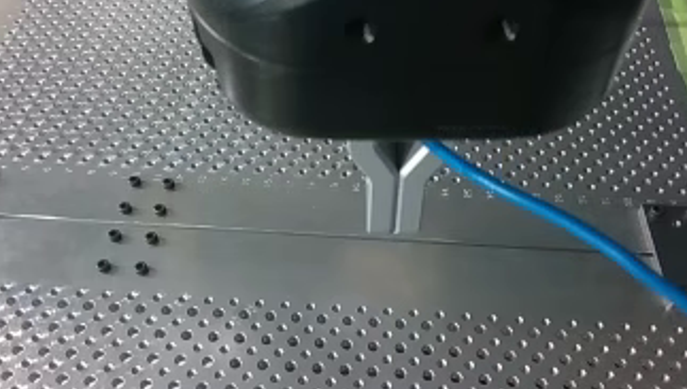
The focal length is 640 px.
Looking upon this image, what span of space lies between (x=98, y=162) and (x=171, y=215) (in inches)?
3.82

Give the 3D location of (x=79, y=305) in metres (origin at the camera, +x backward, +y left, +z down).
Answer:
(-0.498, 0.203, 0.085)

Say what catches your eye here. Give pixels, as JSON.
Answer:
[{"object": "blue cable", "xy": [571, 224]}]

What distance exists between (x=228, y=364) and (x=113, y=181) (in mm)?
213

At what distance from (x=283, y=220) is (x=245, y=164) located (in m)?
0.075

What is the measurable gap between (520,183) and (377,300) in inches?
7.20

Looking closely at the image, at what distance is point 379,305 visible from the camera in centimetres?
50.2

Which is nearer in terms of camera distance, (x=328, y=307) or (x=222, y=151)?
(x=328, y=307)

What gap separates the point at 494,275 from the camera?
521mm

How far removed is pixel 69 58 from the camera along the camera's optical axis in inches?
27.09

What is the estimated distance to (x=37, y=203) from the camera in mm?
562

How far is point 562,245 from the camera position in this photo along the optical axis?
21.27 inches

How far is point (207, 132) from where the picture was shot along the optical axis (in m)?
0.620

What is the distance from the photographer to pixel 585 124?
635mm

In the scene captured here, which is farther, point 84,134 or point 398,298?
point 84,134

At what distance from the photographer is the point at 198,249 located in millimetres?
533

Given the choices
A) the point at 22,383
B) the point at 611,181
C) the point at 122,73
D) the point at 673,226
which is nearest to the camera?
the point at 22,383

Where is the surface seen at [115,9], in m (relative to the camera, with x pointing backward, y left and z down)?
(-0.745, 0.261, -0.212)
